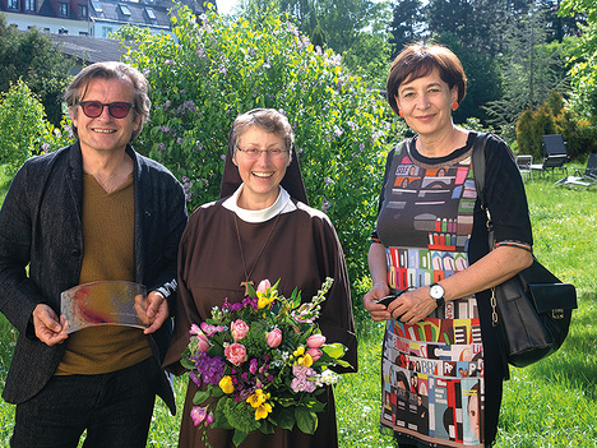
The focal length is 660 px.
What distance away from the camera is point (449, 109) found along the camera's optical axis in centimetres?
295

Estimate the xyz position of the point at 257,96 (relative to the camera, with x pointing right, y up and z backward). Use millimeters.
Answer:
(-385, 1182, -6154)

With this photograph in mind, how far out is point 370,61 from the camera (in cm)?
5206

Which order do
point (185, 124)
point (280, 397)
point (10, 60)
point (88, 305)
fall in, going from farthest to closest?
point (10, 60), point (185, 124), point (88, 305), point (280, 397)

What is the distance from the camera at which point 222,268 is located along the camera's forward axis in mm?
2826

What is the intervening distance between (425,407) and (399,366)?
0.21 meters

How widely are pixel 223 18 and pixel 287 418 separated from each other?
497 centimetres

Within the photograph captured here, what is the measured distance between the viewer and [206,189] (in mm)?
6192

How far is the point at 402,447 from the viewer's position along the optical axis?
3.11m

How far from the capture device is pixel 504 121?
42416 millimetres

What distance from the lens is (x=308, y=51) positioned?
6.57 m

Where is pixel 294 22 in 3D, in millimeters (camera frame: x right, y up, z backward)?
(-53, 2354, -7766)

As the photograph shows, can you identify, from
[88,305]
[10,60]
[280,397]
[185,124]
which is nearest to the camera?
[280,397]

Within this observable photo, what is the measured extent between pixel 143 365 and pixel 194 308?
1.29 feet

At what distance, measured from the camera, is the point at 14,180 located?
286 cm

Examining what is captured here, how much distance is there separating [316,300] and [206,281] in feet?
2.02

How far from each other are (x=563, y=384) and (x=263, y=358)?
12.9 feet

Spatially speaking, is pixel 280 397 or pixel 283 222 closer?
pixel 280 397

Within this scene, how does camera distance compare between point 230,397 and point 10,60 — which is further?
point 10,60

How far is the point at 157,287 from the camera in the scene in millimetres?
2946

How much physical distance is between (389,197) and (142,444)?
1.60m

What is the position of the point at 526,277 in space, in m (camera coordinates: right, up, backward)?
(0.98, -0.23, -2.88)

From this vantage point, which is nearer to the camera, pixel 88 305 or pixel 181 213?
pixel 88 305
